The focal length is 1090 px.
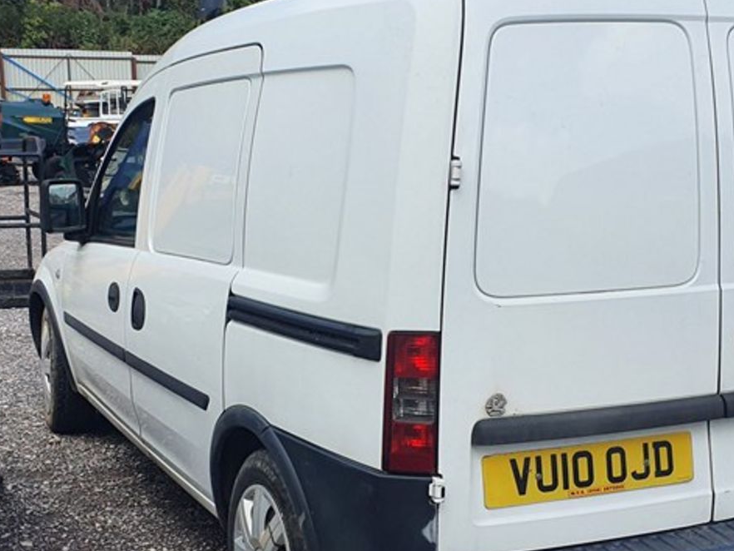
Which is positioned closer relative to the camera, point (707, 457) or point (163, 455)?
point (707, 457)

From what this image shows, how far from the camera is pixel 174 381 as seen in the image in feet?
12.6

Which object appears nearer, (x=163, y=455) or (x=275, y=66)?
(x=275, y=66)

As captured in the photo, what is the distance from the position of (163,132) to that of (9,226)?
4703 mm

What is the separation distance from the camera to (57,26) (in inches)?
1528

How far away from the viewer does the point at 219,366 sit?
3439 millimetres

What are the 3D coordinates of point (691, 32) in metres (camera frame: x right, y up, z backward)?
(0.84, 0.63, -2.87)

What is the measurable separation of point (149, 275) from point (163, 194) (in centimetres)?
31

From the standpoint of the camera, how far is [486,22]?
2.65 metres

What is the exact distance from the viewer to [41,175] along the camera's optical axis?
765cm

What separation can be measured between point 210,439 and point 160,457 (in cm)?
72

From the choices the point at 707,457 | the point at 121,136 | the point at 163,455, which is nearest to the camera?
the point at 707,457

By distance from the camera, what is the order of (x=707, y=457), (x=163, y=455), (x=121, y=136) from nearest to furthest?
(x=707, y=457) → (x=163, y=455) → (x=121, y=136)

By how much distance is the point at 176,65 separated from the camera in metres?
4.32

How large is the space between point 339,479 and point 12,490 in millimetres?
2569

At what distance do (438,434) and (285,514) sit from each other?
24.8 inches

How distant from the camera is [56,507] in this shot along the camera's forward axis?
463 cm

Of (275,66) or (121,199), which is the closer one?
(275,66)

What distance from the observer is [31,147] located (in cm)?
1464

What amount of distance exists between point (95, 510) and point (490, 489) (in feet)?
8.09

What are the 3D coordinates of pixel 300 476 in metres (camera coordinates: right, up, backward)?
(-0.18, -0.55, -2.93)

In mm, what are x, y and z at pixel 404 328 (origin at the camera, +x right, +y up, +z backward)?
(88, -128, -2617)

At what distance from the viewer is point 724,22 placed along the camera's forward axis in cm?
292
